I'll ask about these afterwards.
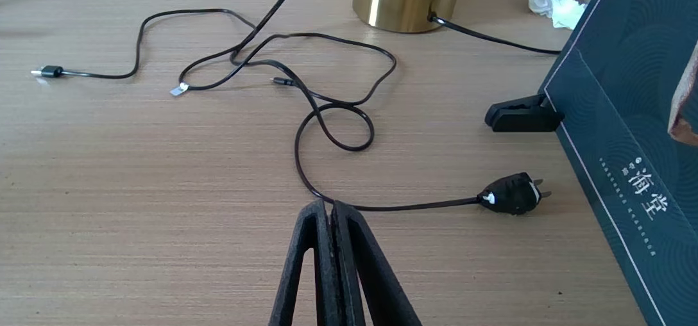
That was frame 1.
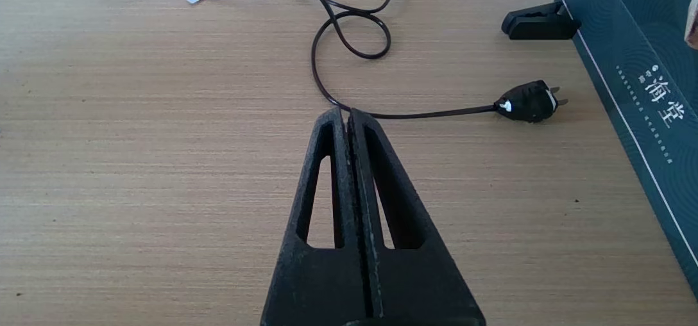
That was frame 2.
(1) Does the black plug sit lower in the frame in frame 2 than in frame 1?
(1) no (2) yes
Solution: 1
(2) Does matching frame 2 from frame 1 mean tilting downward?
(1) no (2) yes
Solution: 2
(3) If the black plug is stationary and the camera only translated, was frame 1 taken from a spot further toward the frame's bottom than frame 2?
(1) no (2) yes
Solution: 1
